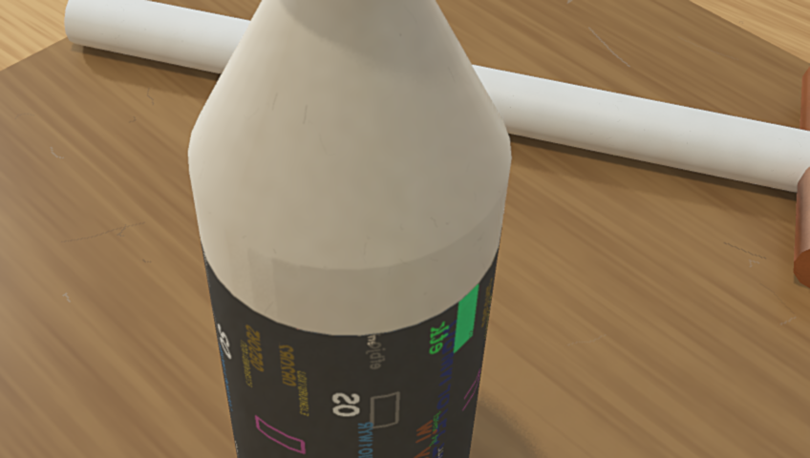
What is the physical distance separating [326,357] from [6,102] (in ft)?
0.954

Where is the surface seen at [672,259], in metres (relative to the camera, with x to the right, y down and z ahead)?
(0.103, 0.012, 0.419)

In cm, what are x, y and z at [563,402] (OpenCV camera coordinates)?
(5.4, 6.0, 37.4)

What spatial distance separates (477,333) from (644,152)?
8.16 inches

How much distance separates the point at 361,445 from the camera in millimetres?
262

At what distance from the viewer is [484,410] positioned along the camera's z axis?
1.217ft

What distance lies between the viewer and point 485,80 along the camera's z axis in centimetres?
44.7

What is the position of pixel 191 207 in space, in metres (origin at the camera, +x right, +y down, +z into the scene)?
(-0.084, -0.008, 0.430)

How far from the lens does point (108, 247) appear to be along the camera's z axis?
1.360 feet

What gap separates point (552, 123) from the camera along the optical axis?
44.3 centimetres

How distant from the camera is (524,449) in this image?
1.185 ft

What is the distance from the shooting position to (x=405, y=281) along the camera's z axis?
8.62 inches

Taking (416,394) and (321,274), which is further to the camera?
(416,394)

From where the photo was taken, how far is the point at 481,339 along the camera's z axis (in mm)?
265

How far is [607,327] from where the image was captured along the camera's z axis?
396mm

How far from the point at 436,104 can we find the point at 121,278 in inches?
9.07

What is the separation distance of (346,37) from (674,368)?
23.3 centimetres

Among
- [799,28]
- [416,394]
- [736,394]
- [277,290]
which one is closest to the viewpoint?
[277,290]

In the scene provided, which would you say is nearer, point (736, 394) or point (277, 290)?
point (277, 290)

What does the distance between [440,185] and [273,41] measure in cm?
4.2

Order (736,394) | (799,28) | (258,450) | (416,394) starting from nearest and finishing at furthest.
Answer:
(416,394)
(258,450)
(736,394)
(799,28)

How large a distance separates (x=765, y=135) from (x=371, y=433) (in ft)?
0.798
